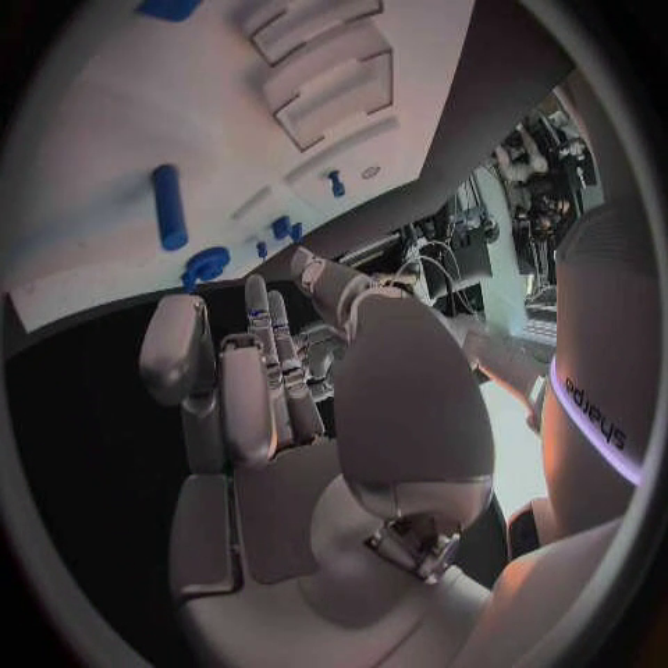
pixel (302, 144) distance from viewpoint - 3.8 in
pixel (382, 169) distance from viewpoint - 7.4 in
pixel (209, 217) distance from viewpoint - 5.7 in
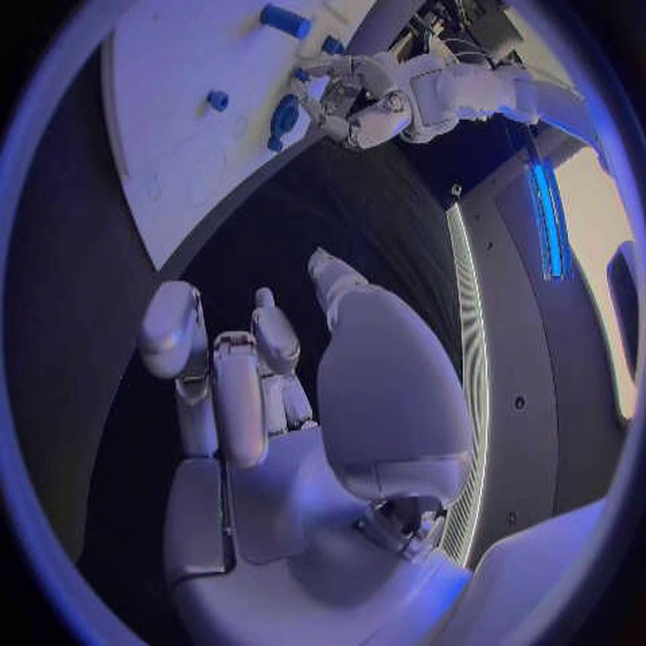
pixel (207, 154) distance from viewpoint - 5.5 in
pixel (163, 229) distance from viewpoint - 5.6 in
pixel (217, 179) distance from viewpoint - 7.3 in
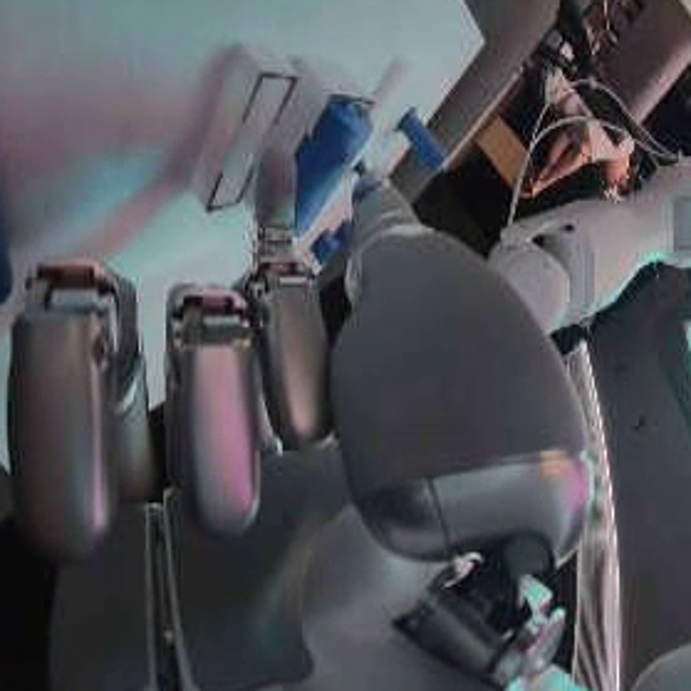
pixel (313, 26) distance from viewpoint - 4.0 in
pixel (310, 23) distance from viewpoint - 3.9 in
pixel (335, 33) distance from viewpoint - 4.4 in
